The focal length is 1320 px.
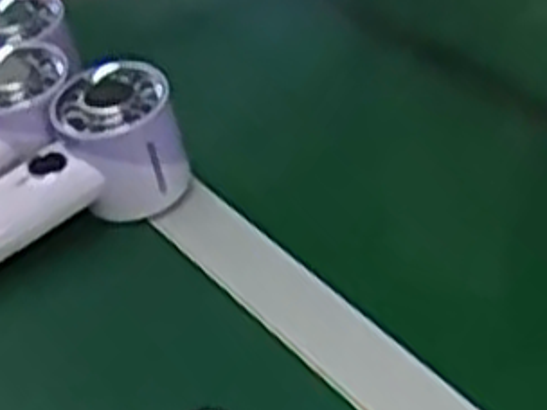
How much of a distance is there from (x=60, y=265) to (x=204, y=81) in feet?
1.85

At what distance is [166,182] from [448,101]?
76.0cm

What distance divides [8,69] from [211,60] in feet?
1.64

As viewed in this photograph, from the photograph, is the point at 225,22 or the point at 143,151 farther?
the point at 225,22

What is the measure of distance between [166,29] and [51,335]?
1.761 ft

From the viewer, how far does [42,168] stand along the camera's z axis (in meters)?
0.69

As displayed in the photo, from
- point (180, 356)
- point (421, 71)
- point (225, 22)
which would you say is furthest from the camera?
point (421, 71)

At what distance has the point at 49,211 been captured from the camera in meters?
0.69

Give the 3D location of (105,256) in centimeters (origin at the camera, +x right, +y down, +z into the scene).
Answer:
(-8.9, 2.7, 69.8)

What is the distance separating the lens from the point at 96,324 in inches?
26.79

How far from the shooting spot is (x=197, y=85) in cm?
123.0

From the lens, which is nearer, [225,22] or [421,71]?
[225,22]

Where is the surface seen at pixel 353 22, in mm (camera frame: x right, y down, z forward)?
(79, -181, 1323)

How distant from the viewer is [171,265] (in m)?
0.70

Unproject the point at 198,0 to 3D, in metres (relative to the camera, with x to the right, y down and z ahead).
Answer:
(-0.067, -0.182, 1.180)

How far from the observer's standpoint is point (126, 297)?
687 mm

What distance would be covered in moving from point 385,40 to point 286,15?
0.454 ft

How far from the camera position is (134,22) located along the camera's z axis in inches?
44.43

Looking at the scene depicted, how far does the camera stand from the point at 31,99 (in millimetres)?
720

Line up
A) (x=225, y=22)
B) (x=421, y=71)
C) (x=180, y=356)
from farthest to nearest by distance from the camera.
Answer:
1. (x=421, y=71)
2. (x=225, y=22)
3. (x=180, y=356)

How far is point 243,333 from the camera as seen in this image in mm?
684

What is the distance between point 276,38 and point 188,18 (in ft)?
0.40

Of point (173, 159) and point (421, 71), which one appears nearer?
point (173, 159)
